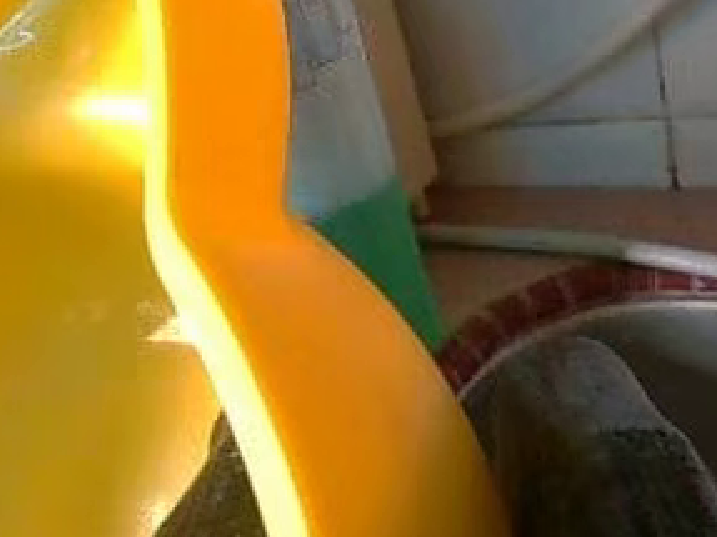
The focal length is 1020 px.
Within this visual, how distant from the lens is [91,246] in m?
0.14

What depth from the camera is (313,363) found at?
62 millimetres

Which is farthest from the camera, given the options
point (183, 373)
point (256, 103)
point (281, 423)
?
point (183, 373)

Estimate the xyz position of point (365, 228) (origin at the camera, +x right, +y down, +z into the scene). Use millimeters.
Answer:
(2, -15, 383)

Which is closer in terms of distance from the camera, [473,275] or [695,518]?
[695,518]

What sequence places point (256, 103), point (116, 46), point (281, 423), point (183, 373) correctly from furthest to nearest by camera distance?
point (183, 373) → point (116, 46) → point (256, 103) → point (281, 423)

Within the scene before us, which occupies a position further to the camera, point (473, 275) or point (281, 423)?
point (473, 275)

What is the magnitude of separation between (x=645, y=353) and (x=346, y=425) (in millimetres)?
396

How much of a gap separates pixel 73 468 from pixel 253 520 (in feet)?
0.31

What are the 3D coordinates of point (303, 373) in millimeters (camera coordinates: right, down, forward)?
(-3, 6, 60)

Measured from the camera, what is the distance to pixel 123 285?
0.14 metres

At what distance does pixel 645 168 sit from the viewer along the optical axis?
0.49 meters

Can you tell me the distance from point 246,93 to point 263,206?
1.0 centimetres

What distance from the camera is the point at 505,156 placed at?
21.00 inches

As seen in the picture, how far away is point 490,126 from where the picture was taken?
0.53 metres

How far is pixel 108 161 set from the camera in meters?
0.13

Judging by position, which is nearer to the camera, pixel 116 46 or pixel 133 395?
pixel 116 46

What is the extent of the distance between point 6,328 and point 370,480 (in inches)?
4.11

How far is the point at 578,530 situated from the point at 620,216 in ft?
1.41

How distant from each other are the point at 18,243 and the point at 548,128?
402 mm

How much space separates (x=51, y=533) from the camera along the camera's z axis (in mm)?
154

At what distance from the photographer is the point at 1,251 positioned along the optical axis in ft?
0.47

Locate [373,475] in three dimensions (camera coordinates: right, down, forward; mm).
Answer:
(1, 12, 60)
